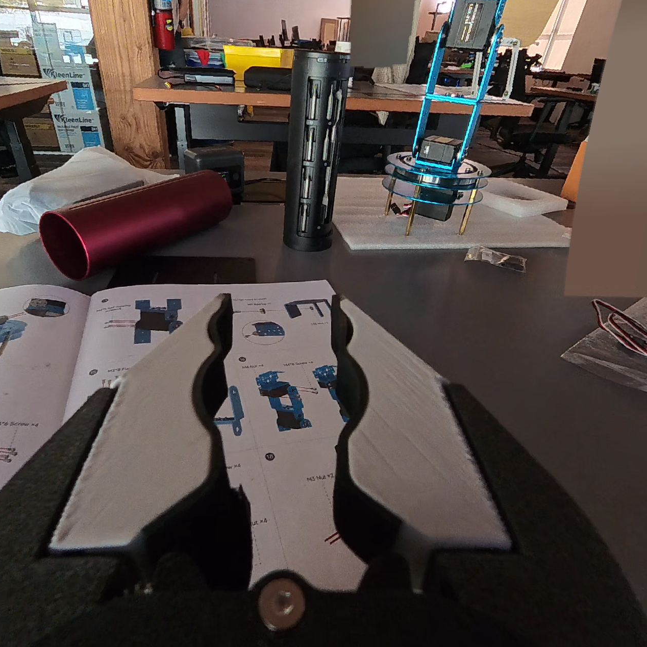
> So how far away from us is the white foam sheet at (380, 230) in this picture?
Maybe 20.1 in.
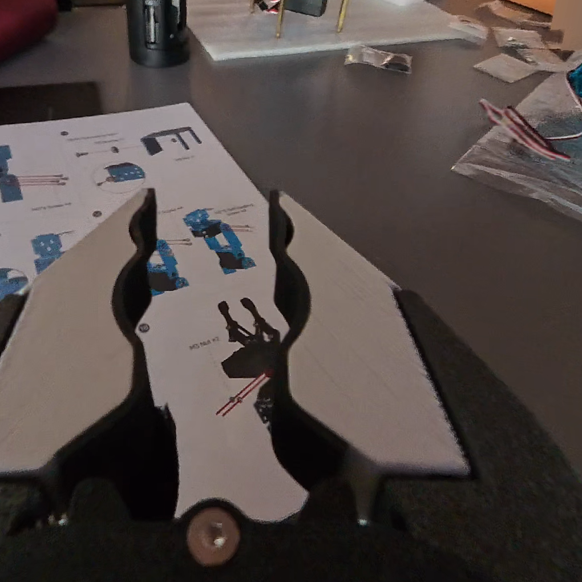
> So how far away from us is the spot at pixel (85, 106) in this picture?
Maybe 12.6 in.
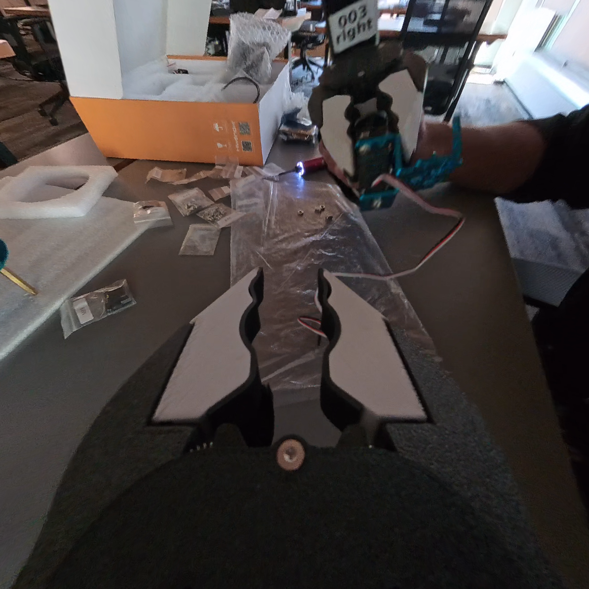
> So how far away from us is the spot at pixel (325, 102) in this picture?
Maybe 8.5 in.
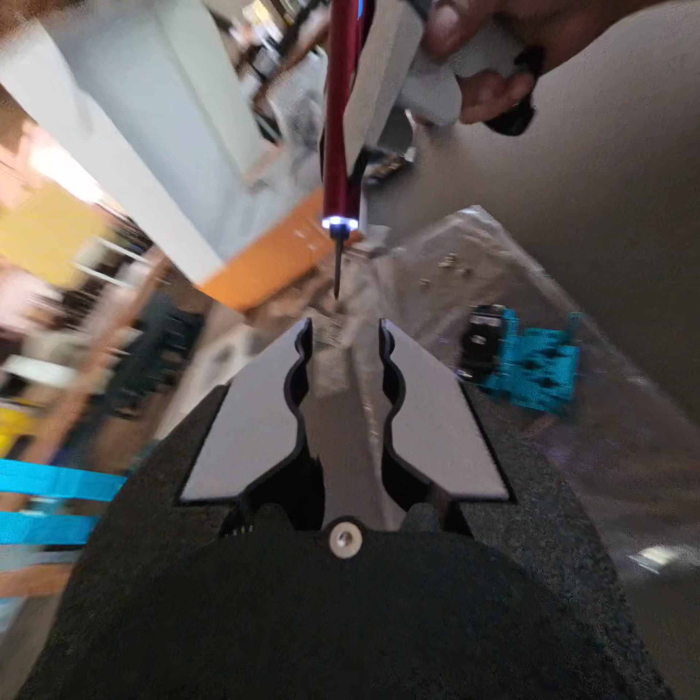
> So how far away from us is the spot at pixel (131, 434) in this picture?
Maybe 105.7 in.
